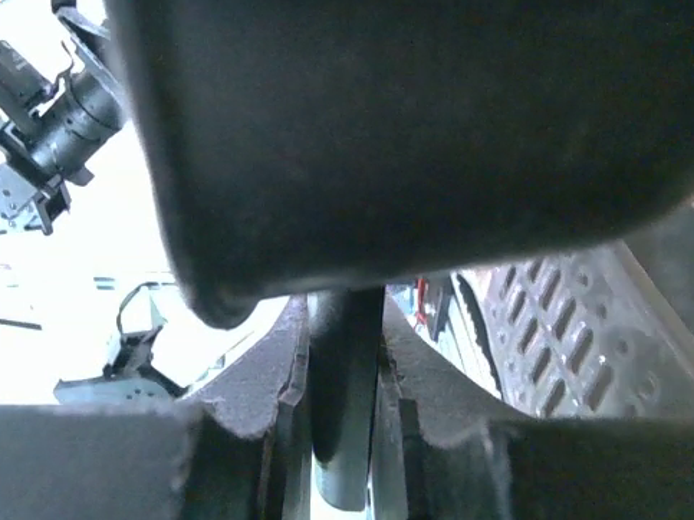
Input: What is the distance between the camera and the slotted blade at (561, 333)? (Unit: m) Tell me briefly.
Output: Estimated at 0.135 m.
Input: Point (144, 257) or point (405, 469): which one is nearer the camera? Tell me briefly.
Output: point (405, 469)
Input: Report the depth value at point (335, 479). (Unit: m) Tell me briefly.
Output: Roughly 0.116 m from the viewpoint.
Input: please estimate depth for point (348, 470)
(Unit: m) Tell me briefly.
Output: Estimated at 0.114 m.
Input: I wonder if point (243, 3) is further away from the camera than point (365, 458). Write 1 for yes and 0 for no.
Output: 0
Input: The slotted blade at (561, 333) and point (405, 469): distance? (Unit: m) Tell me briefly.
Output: Somewhere around 0.085 m.
